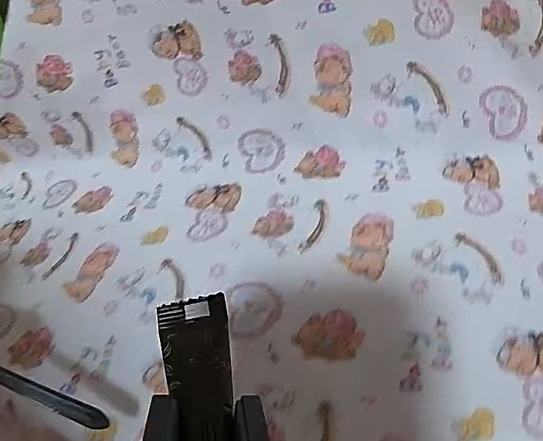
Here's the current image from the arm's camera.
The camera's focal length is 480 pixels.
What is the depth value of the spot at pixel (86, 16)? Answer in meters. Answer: 0.30 m
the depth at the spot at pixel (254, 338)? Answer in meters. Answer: 0.22 m
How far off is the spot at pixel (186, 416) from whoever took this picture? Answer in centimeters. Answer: 11 cm
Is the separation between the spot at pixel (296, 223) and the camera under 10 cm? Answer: no
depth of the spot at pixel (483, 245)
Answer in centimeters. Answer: 24 cm
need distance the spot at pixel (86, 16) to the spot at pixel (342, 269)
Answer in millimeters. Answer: 244 mm
